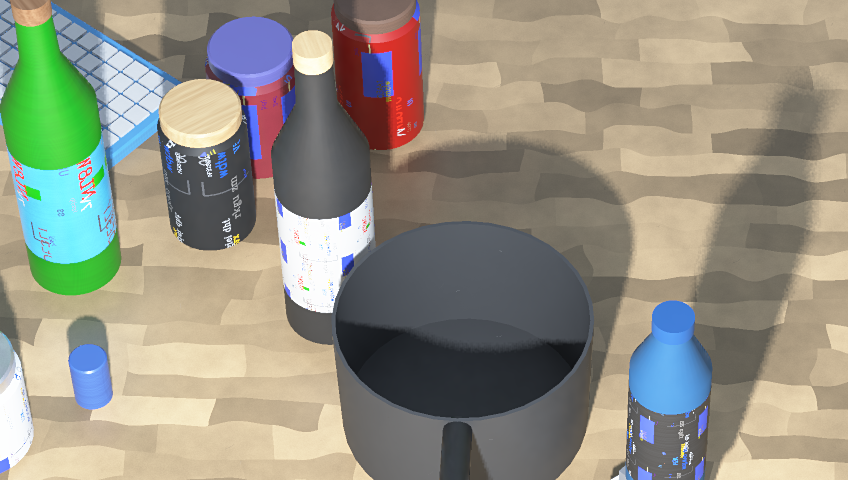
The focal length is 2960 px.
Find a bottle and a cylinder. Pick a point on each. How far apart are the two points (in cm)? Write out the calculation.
Bottle: pixel (58, 161), depth ≈ 230.9 cm
Cylinder: pixel (90, 376), depth ≈ 231.4 cm
Offset across the image ≈ 17.0 cm
Depth offset = 231.4 - 230.9 = 0.5 cm
Total distance = √(offset across the image² + depth offset²) = √(17.0² + 0.5²) = 17.0 cm
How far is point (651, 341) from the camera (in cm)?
207.4
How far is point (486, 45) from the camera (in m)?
2.609
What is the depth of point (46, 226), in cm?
236.6
